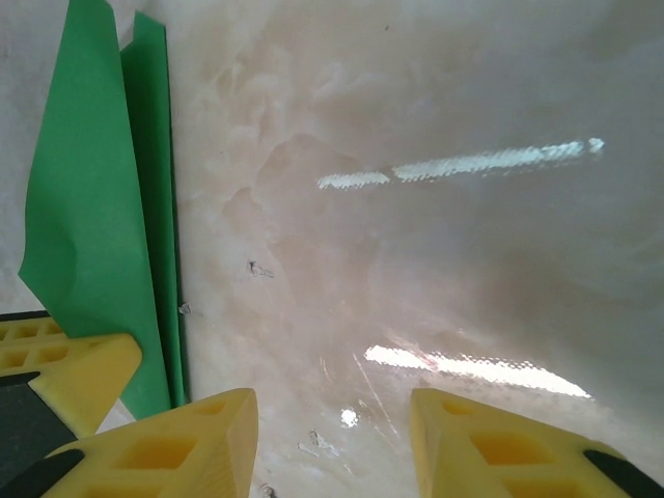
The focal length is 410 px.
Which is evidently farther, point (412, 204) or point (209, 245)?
point (209, 245)

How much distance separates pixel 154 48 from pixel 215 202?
0.063 m

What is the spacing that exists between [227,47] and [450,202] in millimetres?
91

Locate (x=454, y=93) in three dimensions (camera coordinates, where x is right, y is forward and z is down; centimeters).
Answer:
(2.9, 9.7, -3.8)

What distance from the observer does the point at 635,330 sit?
0.285ft

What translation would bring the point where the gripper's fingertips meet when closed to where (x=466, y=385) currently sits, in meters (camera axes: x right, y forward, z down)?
(0.037, 0.020, 0.001)

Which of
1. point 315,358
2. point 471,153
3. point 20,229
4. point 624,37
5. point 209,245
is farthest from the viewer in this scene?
point 20,229

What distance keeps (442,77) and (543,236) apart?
44mm

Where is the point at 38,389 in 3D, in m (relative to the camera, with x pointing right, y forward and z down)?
(-0.101, 0.139, 0.047)

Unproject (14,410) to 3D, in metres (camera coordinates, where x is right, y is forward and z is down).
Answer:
(-0.105, 0.133, 0.052)

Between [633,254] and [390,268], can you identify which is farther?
[390,268]

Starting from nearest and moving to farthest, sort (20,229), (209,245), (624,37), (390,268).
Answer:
(624,37) < (390,268) < (209,245) < (20,229)

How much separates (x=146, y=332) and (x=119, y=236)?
44 mm

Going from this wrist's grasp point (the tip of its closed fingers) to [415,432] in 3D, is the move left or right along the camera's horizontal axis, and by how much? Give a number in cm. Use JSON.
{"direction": "right", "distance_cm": 1.8}

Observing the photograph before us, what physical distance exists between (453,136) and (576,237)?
0.036 meters

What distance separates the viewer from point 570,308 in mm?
93

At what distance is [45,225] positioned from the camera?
0.166 metres

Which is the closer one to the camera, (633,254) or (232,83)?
(633,254)

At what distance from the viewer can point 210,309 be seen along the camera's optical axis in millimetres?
177

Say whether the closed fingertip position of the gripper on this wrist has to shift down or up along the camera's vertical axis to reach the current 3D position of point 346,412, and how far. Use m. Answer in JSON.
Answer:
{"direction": "down", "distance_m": 0.021}

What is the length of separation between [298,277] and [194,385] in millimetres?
99

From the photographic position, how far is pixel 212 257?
16.7cm

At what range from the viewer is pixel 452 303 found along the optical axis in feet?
0.361

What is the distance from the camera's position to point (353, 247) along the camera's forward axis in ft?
0.408

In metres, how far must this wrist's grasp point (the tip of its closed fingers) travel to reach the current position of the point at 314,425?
0.069

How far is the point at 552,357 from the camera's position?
9.8 cm

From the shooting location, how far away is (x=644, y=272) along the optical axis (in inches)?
3.28
